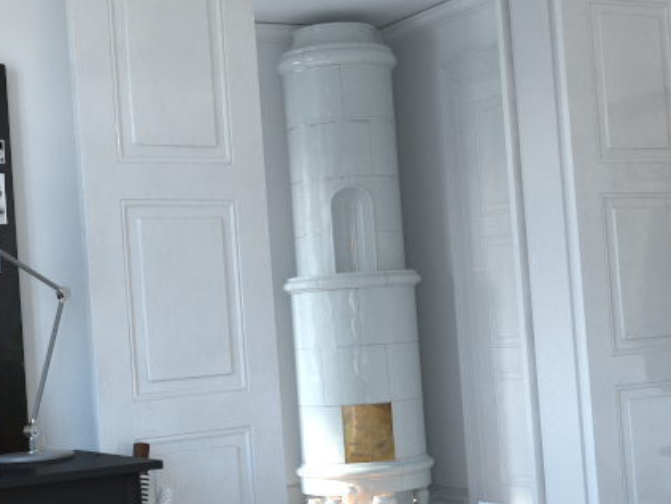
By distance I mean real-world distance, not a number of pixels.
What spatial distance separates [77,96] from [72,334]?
720mm

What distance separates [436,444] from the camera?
825 centimetres

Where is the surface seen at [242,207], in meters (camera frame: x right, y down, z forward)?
(-0.30, -0.14, 4.50)

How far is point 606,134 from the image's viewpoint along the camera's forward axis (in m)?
5.30

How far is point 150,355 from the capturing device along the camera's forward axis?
13.9 feet

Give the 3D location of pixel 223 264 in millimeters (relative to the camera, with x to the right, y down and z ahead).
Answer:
(-353, 40, 4435)

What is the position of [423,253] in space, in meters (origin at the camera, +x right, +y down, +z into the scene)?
(0.52, 0.01, 8.30)

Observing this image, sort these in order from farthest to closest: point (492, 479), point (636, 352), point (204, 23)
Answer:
1. point (492, 479)
2. point (636, 352)
3. point (204, 23)

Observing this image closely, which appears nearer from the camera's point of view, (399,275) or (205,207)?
(205,207)

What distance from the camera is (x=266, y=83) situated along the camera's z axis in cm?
814

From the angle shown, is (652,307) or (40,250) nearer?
(40,250)

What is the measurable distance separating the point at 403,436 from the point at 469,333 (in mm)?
688

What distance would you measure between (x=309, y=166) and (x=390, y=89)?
653 mm

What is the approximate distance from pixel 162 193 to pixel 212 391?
2.08 ft

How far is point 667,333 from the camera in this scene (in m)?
5.36

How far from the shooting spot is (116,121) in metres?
4.24

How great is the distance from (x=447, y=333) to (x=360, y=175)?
1.09 metres

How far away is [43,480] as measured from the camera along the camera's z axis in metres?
3.40

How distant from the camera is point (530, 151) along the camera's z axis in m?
5.43

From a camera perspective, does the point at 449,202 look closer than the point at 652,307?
No

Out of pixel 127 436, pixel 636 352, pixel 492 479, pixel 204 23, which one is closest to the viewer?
pixel 127 436

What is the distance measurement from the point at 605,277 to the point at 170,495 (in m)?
2.02

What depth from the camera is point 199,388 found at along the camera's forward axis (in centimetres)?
435
